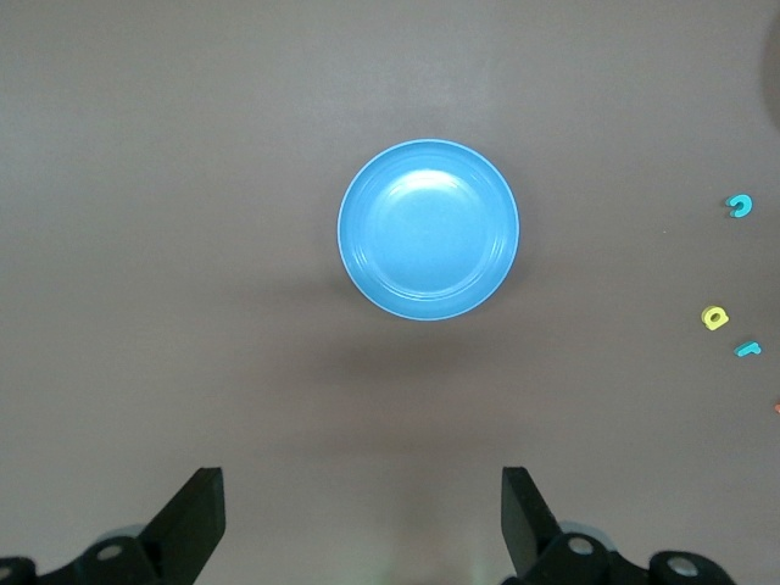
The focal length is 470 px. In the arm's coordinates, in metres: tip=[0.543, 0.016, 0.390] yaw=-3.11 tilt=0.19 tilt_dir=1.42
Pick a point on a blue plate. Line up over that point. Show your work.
Blue plate: at (429, 230)
Going straight down, the gripper lands at: (395, 258)
Offset right in the image ≈ 0.039 m
Offset up in the image ≈ 0.031 m
Image right, in the arm's axes = (cos(yaw), sin(yaw)) = (cos(-3.11), sin(-3.11)) = (-1.000, -0.032)
Image up, in the arm's axes = (-sin(yaw), cos(yaw)) = (0.032, -1.000)
Move = offset right · image right + offset up · image up = 0.039 · (-1.000, -0.032) + 0.031 · (0.032, -1.000) = (-0.038, -0.032) m
Target = tip + move = (0.543, 0.016) + (-0.038, -0.032) = (0.505, -0.016) m
Length of the move = √((-0.038)² + (-0.032)²) = 0.050 m
Already lined up (within 0.02 m)? 0.050 ≥ 0.02, so no
